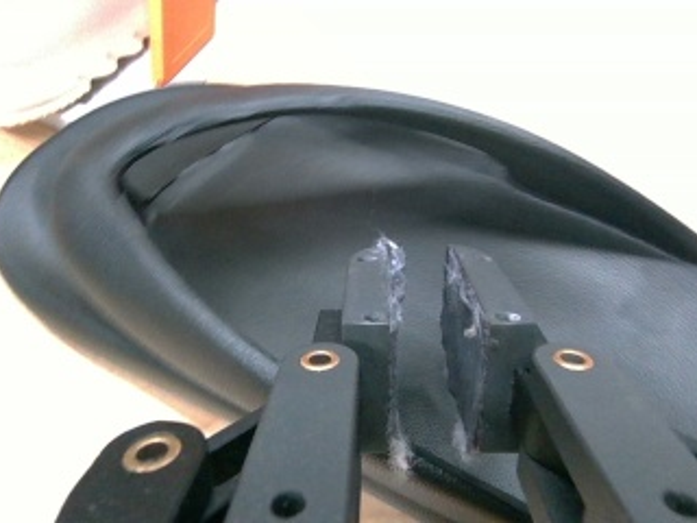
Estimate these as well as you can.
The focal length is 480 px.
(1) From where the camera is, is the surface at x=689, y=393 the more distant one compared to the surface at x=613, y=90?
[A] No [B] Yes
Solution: [A] No
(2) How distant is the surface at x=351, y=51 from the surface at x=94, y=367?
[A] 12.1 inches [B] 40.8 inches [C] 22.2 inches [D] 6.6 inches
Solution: [D] 6.6 inches
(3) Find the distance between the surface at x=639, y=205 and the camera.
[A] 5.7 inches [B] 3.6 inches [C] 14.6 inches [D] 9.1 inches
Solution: [A] 5.7 inches
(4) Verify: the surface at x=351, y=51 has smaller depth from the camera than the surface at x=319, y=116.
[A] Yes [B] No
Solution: [B] No
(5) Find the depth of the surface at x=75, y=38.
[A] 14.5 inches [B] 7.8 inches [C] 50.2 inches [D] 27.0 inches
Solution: [B] 7.8 inches
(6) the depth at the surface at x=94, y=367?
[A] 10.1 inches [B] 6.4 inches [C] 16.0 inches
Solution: [B] 6.4 inches
